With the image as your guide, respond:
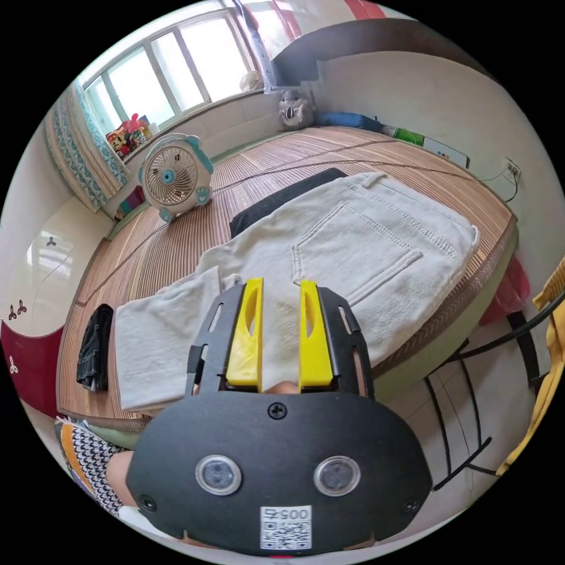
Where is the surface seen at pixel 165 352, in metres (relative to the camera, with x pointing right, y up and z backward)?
(-0.198, -0.112, -0.219)

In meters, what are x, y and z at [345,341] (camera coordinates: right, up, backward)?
(0.030, -0.027, -0.074)

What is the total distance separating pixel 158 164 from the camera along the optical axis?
1.267 feet

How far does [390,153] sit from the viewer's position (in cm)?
45.7

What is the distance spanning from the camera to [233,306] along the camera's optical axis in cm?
9.1

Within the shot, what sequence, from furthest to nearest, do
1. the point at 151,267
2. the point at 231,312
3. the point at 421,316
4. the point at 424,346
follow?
the point at 151,267
the point at 424,346
the point at 421,316
the point at 231,312

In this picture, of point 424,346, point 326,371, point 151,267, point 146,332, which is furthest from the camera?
point 151,267

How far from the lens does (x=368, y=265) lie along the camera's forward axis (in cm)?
18.4

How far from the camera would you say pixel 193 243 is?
1.345 feet

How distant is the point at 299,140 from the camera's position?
2.431 ft

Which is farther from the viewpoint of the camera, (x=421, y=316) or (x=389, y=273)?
(x=389, y=273)

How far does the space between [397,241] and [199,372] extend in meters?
0.240

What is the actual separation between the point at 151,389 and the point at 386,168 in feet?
2.684

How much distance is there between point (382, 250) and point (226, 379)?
0.693ft

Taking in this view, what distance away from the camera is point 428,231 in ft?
0.534

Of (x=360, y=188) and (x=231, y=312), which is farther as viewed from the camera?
(x=360, y=188)

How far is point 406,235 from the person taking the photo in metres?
0.177

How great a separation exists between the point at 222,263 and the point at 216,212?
28.7cm

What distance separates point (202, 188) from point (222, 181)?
208mm

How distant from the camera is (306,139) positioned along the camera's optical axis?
744 millimetres

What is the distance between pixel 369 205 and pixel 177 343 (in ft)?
1.251

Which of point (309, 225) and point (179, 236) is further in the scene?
point (179, 236)

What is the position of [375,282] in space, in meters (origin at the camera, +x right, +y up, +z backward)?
(0.104, 0.004, -0.170)
